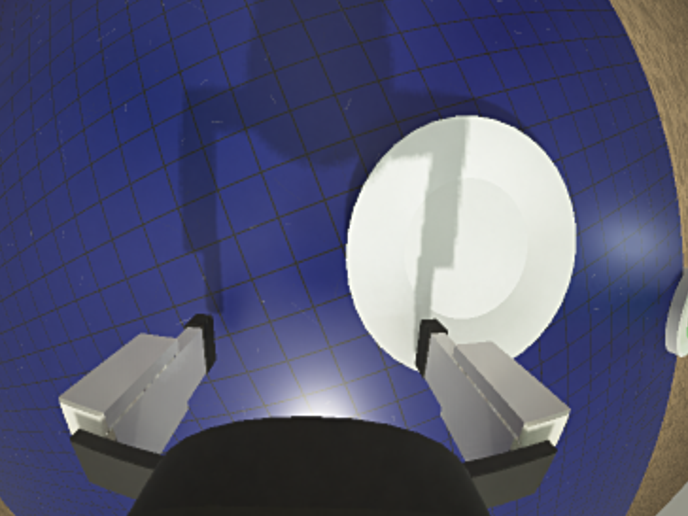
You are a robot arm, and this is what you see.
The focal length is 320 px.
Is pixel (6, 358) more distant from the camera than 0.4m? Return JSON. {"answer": false}
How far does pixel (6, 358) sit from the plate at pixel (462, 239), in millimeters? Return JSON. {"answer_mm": 381}
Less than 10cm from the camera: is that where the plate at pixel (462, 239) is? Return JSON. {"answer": false}
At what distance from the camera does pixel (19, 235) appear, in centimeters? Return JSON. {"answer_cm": 15.0}
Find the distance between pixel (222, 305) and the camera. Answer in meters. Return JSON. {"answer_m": 0.167}
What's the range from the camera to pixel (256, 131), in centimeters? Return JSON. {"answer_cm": 15.4}
